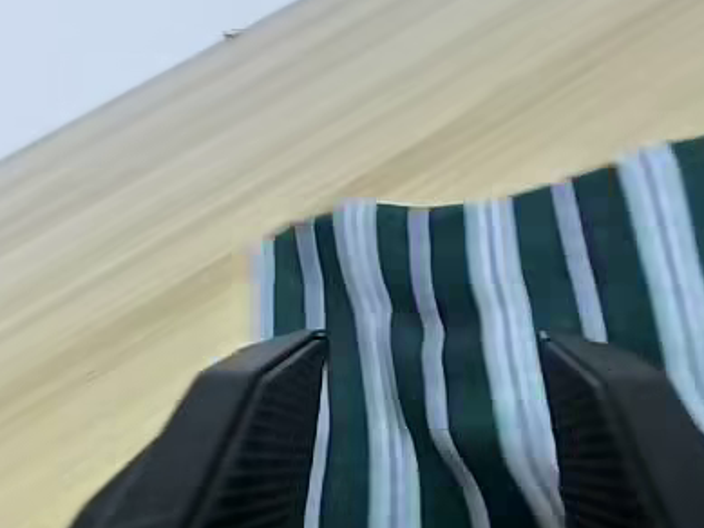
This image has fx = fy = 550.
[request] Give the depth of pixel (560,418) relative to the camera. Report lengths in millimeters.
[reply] Around 80 mm.
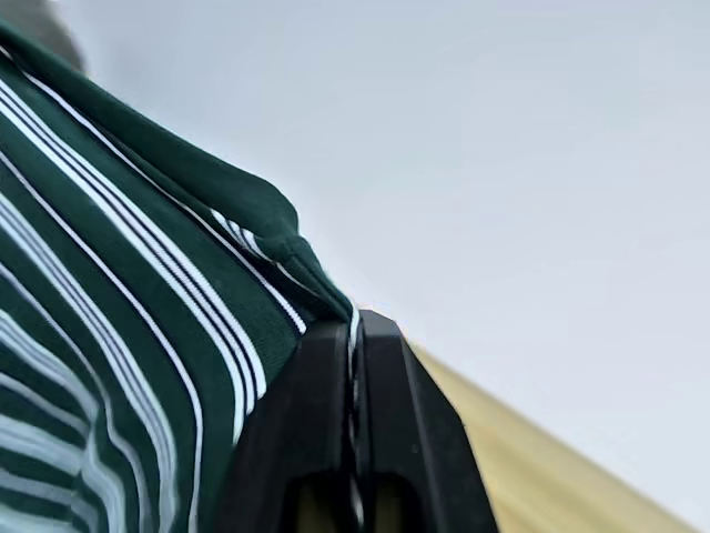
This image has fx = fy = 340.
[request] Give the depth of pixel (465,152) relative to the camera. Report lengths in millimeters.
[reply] Around 556 mm.
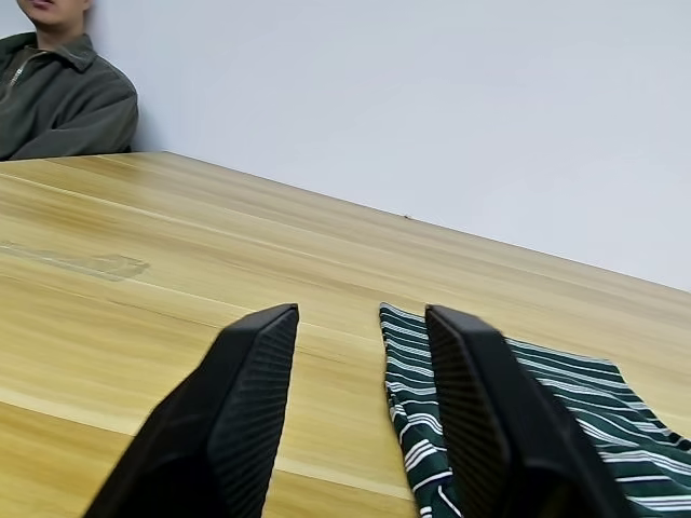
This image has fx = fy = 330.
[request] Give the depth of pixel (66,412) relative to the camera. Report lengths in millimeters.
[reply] Around 194 mm.
